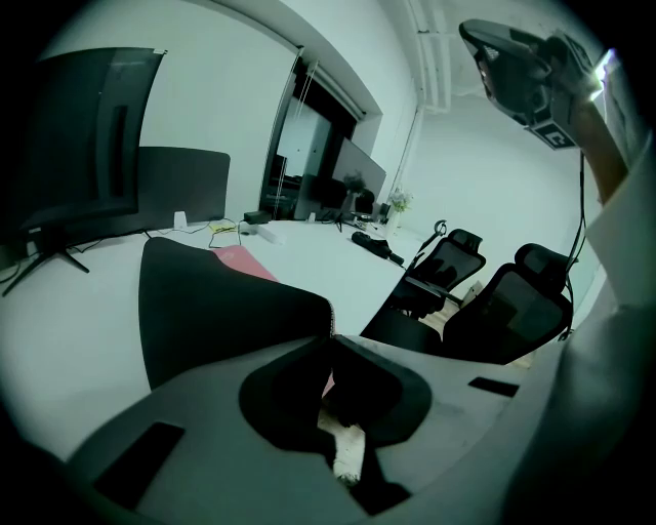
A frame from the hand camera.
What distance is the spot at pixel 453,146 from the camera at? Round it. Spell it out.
one hundred seventy-four centimetres

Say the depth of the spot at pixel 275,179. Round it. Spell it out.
ninety-seven centimetres

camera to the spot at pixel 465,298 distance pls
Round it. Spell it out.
two hundred eleven centimetres

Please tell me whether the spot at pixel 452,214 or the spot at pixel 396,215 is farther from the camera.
the spot at pixel 452,214

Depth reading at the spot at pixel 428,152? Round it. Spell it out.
one hundred ninety-nine centimetres

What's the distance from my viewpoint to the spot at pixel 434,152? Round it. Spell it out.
one hundred ninety-four centimetres

